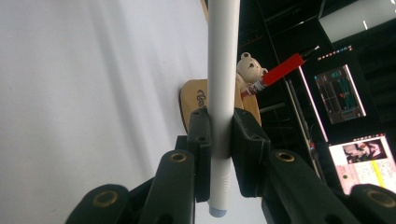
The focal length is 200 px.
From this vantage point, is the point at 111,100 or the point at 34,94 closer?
the point at 34,94

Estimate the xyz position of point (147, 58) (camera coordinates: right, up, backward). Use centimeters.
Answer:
(-5.5, 5.9, -22.2)

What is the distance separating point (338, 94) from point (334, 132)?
269 mm

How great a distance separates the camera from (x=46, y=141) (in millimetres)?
113

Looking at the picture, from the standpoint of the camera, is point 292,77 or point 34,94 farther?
point 292,77

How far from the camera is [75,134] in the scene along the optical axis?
129 mm

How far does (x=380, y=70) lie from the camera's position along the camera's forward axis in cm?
183.6

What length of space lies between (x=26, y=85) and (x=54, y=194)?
6.3 cm

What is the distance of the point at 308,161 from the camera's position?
1.078 m

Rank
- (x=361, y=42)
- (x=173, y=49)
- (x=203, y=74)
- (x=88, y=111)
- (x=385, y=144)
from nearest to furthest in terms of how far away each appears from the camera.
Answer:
(x=88, y=111) < (x=173, y=49) < (x=203, y=74) < (x=385, y=144) < (x=361, y=42)

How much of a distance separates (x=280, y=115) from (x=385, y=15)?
1652mm

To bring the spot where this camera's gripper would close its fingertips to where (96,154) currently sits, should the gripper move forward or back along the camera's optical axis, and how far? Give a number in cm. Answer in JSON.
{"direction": "forward", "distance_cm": 2.5}

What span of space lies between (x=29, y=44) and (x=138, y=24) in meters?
0.125

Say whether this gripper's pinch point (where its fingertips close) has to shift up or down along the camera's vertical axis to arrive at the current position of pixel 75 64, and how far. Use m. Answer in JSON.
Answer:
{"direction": "up", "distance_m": 0.041}

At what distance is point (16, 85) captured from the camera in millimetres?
109

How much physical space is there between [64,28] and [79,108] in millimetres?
60

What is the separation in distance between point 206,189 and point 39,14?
15.2 cm

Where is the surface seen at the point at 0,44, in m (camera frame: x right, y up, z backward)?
(-0.106, 0.036, -0.109)

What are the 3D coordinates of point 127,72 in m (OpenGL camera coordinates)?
(-0.066, 0.037, -0.187)

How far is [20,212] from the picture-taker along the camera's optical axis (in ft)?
0.314

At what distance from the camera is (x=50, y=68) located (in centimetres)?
12.8

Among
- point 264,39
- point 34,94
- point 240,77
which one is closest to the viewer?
point 34,94

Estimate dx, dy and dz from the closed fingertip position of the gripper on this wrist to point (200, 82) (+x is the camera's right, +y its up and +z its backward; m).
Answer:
(-0.007, 0.041, -0.126)

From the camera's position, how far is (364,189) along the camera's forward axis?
0.056 m

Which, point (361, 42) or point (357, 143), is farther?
point (361, 42)

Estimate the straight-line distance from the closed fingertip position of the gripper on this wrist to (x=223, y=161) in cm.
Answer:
2.5

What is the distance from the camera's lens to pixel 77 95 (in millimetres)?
138
